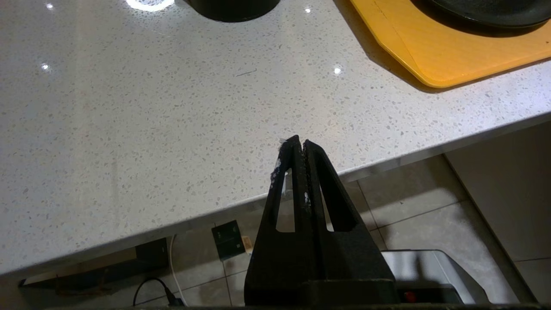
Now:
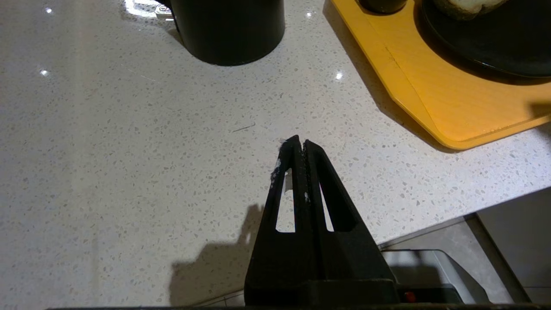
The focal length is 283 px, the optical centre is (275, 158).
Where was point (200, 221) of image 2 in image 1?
[207, 148]
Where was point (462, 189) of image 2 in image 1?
[441, 122]
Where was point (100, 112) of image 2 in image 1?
[116, 61]
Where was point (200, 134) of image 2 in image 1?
[207, 78]
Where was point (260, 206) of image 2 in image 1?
[261, 135]
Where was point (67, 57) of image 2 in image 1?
[83, 15]
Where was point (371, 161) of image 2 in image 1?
[360, 99]
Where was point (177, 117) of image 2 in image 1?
[185, 64]
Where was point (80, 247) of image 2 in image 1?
[101, 169]
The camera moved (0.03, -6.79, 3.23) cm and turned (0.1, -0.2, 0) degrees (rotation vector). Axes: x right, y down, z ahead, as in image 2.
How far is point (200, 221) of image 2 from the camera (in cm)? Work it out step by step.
Same point in image 1: (207, 148)
Lens distortion: small
With the camera's turn undone = (207, 148) rotated by (-0.1, 0.2, 0) degrees = (208, 149)
Shift in y = 149 - 221 = -72 px
Pixels from centre = 149 - 158 = -9 px
Depth = (focal length * move down - pixels from centre * move ahead) / shift = (283 * (-6.79) - (-9) * 3.23) / (-72) = (-1921.57 - (-29.07)) / (-72) = -1892.5 / (-72) = 26.3 cm
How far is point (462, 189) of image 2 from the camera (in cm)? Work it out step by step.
Same point in image 1: (441, 122)
Lens distortion: small
With the camera's turn undone = (441, 122) rotated by (-0.1, 0.2, 0) degrees = (442, 122)
Shift in y = 122 - 189 = -67 px
Pixels from centre = 122 - 158 = -36 px
Depth = (focal length * move down - pixels from centre * move ahead) / shift = (283 * (-6.79) - (-36) * 3.23) / (-67) = (-1921.57 - (-116.28)) / (-67) = -1805.29 / (-67) = 26.9 cm
